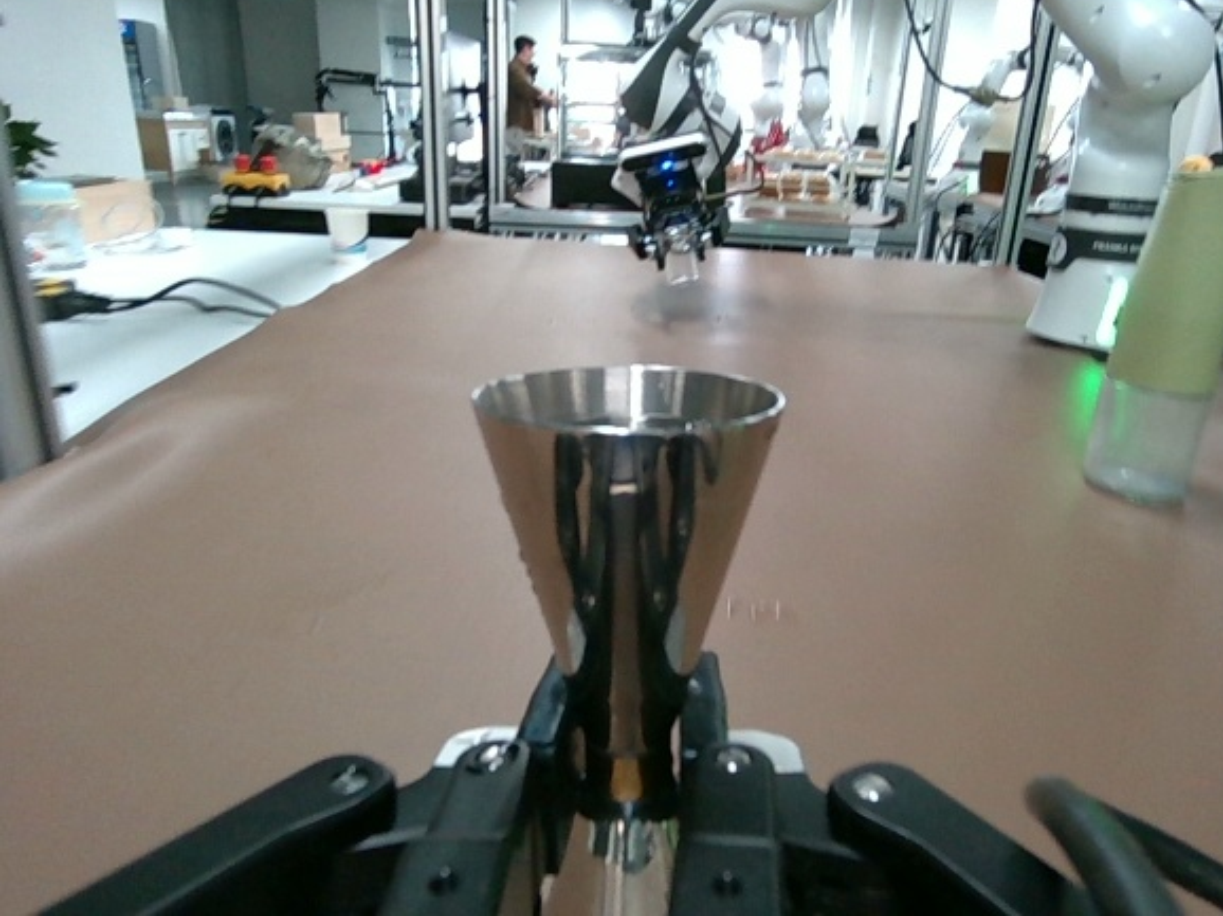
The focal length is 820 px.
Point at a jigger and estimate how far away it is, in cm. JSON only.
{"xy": [627, 466], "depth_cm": 10.0}
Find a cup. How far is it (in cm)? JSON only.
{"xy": [345, 223], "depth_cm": 134.6}
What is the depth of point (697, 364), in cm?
87.3
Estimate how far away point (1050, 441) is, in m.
0.714
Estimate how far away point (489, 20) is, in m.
2.030
